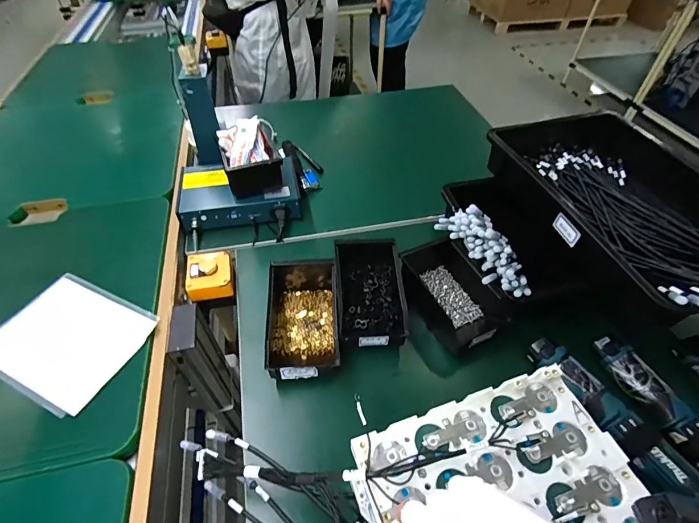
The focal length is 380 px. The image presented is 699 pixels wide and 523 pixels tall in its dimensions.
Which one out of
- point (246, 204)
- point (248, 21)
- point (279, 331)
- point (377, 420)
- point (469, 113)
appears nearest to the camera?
point (377, 420)

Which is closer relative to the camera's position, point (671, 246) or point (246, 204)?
point (671, 246)

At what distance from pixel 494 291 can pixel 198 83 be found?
0.682 m

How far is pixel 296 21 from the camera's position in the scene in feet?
4.399

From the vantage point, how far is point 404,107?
1.258 metres

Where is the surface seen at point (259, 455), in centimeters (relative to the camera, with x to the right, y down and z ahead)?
(-11.3, 24.6, 48.0)

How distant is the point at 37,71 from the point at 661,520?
5.134 feet

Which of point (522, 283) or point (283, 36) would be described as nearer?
point (522, 283)

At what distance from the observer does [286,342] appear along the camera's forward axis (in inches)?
22.91

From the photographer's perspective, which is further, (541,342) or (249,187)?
(249,187)

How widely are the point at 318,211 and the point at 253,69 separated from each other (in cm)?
56.4

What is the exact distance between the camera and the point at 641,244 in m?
0.587

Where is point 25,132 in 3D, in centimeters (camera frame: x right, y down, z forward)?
(-88.9, -35.5, 104.2)

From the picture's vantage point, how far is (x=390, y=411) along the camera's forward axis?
1.773 feet

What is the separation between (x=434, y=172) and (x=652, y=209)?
2.558ft

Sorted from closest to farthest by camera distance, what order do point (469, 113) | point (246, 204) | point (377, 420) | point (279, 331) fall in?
point (377, 420) < point (279, 331) < point (246, 204) < point (469, 113)

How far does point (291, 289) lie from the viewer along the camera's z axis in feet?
2.097

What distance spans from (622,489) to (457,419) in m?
0.148

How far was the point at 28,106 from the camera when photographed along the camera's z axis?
3.481 ft

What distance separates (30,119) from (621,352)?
4.846ft

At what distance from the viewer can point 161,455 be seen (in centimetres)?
47.1

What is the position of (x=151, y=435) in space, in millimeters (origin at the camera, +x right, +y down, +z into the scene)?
(-240, 211, 462)

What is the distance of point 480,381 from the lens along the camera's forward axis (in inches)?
21.74
